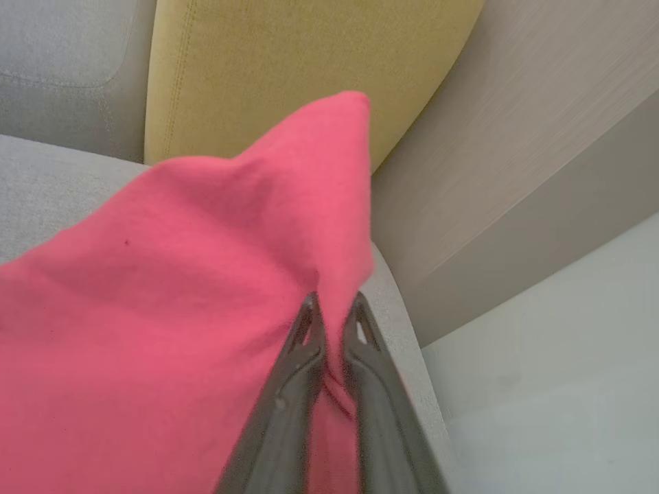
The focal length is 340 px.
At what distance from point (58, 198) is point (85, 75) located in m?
0.245

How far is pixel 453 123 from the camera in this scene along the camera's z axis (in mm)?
436

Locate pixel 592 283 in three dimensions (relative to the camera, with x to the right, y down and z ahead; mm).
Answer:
(268, 37, 337)

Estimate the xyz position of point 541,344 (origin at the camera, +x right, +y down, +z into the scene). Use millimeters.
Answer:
(238, 109, 368)

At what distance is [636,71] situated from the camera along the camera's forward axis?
0.272 metres

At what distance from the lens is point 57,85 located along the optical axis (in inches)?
15.42

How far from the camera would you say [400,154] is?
514mm

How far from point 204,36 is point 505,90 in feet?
1.031

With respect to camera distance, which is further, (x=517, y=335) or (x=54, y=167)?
(x=517, y=335)

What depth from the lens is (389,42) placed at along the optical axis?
0.355m

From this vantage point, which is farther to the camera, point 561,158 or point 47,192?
point 561,158

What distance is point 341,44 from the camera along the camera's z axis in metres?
0.347

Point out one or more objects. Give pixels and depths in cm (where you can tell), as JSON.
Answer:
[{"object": "garment", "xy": [165, 330]}, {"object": "beige wall panel", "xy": [542, 158], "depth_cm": 33.1}]

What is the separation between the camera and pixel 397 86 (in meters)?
0.396

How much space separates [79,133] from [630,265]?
2.019ft

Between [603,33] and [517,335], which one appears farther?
[517,335]

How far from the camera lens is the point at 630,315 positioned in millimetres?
303

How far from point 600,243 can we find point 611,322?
0.079 m
